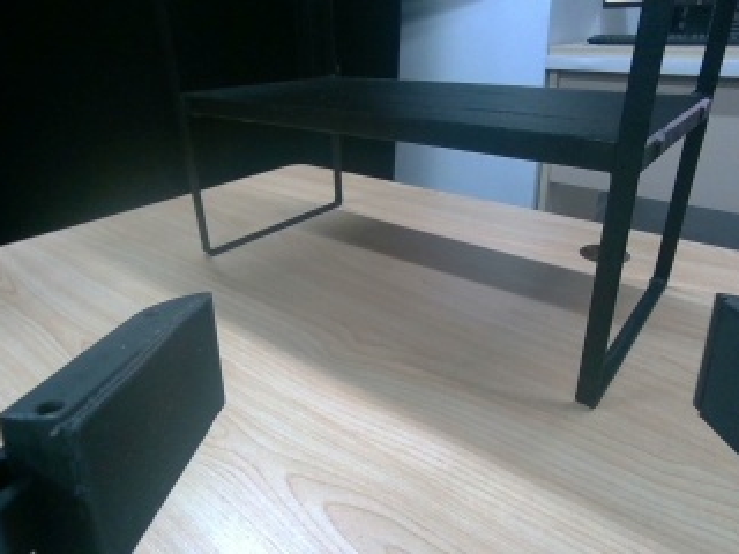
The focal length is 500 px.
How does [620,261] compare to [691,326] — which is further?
[691,326]

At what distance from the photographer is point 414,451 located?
1.085 feet

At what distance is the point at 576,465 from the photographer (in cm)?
30.9

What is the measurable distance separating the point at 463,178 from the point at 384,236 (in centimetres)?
141.5

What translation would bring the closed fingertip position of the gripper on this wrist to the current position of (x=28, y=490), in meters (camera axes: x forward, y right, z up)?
(-0.053, -0.056, -0.017)

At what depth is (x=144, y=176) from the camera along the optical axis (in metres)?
1.139

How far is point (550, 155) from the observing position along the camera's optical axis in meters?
0.290

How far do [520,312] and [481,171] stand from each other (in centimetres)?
154.1

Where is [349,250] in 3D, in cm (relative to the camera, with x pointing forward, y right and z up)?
(64.1, -2.3, 3.4)

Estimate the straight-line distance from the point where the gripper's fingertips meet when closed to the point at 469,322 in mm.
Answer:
374

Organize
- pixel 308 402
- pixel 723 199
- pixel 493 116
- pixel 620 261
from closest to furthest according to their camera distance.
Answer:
1. pixel 620 261
2. pixel 493 116
3. pixel 308 402
4. pixel 723 199

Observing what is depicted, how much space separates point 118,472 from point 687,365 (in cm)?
43.8

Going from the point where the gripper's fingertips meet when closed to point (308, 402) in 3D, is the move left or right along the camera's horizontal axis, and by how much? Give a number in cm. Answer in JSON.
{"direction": "left", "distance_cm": 6.4}

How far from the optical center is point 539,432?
13.25 inches

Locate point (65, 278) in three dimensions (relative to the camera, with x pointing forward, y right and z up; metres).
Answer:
(0.595, -0.340, -0.001)

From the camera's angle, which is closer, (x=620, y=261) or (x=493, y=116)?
(x=620, y=261)

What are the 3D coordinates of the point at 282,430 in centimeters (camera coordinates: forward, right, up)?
(35.7, -6.0, -10.7)

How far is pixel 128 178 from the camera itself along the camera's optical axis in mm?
1116

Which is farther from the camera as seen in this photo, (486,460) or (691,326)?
(691,326)

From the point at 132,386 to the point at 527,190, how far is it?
189.9 cm

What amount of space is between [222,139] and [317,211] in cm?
61.8

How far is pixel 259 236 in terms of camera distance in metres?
0.692

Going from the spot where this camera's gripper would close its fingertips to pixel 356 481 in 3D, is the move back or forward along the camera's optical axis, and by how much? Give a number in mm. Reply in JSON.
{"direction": "forward", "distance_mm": 200}

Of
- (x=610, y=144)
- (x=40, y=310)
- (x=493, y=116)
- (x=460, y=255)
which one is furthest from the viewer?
(x=460, y=255)

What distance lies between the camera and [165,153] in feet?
3.804

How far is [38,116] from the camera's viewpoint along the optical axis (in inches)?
38.50

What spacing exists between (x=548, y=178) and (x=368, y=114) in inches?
63.05
